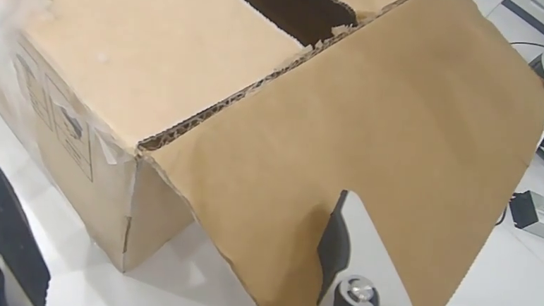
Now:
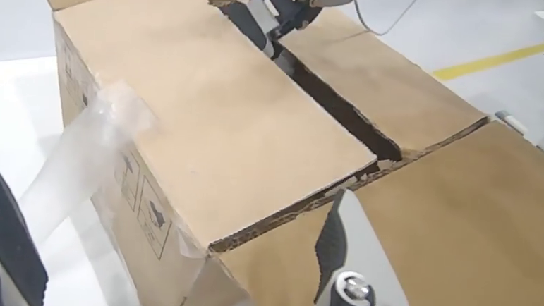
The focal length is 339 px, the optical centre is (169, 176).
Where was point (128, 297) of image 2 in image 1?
[77, 234]
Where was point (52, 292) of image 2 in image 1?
out of view
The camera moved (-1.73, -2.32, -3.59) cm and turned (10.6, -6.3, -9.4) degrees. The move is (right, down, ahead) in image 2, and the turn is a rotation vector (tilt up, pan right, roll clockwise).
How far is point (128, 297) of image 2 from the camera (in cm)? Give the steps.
In image 1: (77, 234)
Lens distortion: small
Without the rotation = (77, 234) rotated by (-10.6, 6.3, 9.4) degrees = (99, 285)
Disparity in x = 99 − 128 = -29 px
Pixels from centre = 99 − 169 = -70 px
Depth = (focal length × move right − pixels from centre × move ahead) / disparity = (339 × (-1.73) − (-70) × (-3.59)) / (-29) = (-586.47 − 251.3) / (-29) = -837.77 / (-29) = 28.9 cm
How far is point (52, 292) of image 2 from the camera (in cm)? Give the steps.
In image 1: out of view, so can't triangulate
Depth by eye ≈ 28.7 cm
